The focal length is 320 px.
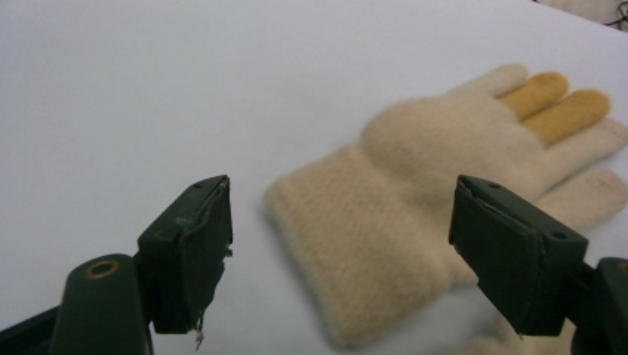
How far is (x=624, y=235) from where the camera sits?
0.152 meters

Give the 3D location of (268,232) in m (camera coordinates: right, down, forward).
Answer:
(-0.021, 0.026, 0.151)

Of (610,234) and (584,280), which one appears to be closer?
(584,280)

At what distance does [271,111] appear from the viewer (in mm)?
191

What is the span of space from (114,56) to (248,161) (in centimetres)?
12.7

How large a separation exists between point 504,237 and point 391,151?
80 millimetres

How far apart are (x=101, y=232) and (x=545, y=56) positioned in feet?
0.958

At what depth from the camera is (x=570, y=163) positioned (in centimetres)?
16.0

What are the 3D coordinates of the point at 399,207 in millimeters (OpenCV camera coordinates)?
(37, 13, 138)

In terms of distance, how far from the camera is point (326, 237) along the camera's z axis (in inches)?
5.11

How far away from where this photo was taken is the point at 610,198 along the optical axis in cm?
15.4

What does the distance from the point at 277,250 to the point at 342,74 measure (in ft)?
0.401

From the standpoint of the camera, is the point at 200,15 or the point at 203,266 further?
the point at 200,15

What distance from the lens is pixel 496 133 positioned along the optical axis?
15.6 cm

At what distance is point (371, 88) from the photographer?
0.202 metres

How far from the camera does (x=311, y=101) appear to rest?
0.642ft

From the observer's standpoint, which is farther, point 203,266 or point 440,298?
point 440,298

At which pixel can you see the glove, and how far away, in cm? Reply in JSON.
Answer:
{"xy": [436, 148], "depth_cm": 14.6}
